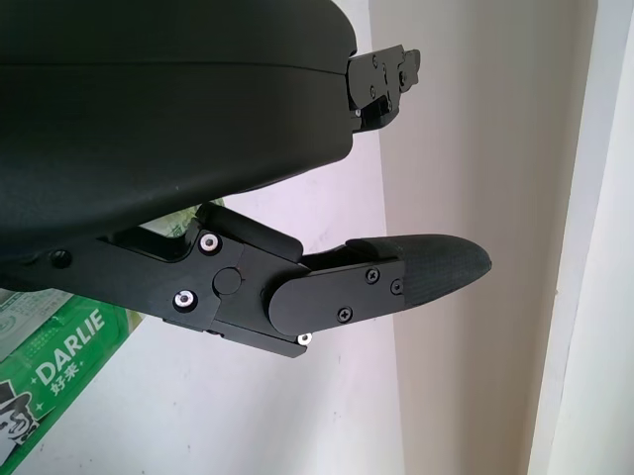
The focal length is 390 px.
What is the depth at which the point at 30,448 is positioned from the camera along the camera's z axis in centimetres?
11.3

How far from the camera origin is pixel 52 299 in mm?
118
